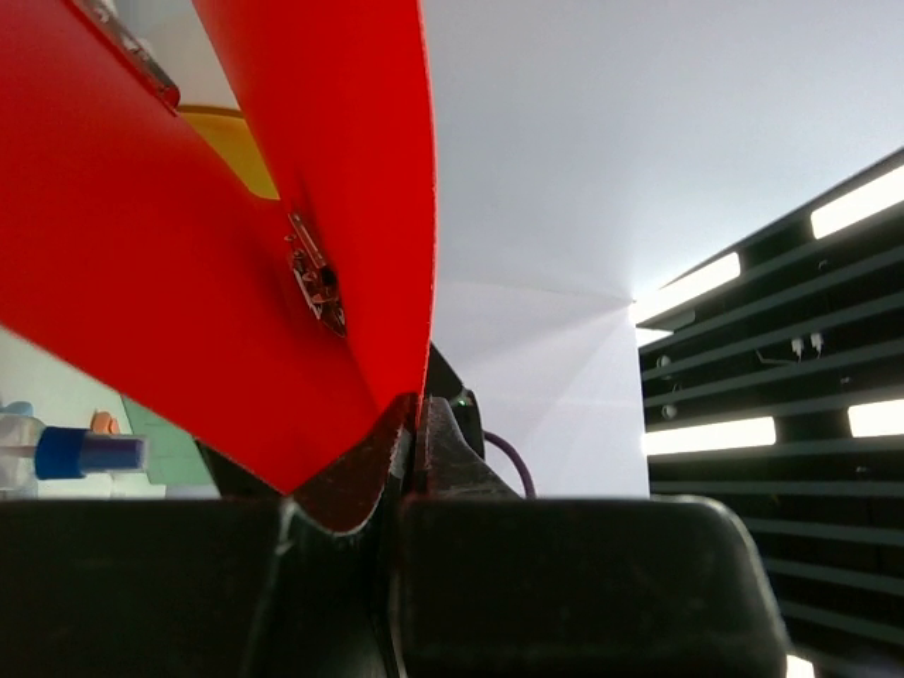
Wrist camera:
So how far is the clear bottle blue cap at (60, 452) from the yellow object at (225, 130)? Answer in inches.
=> 9.5 in
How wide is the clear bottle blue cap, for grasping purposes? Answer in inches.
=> 0.7 in
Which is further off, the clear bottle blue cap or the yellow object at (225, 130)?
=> the yellow object
